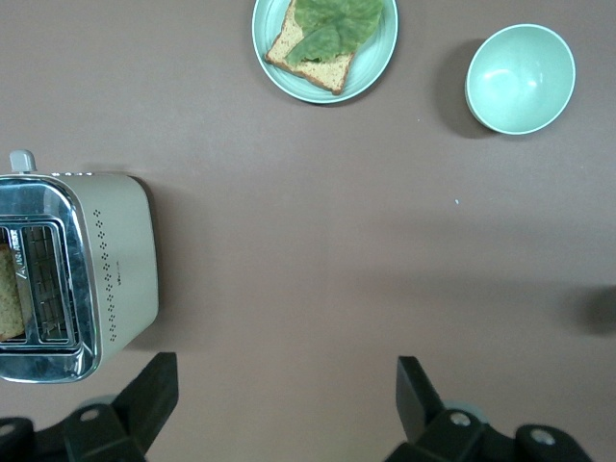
Question: Based on the image, is the green bowl at pixel <521, 77> more than 20 centimeters across? Write 1 for yes and 0 for no.
Answer: 0

Question: With the toaster as the reference, is the green bowl at pixel <521, 77> to its left or right in the image?
Answer: right

Question: How must the plate at pixel <372, 57> translate in the camera frame (left/right, up/down, forward/back) to arrive where the green bowl at pixel <521, 77> is? (in cm)
Answer: right 20.6 centimeters, down 3.0 centimeters, back 0.6 centimeters

Question: Which vertical direction in the frame gets the toaster over to the green bowl at pixel <521, 77>?
Answer: up

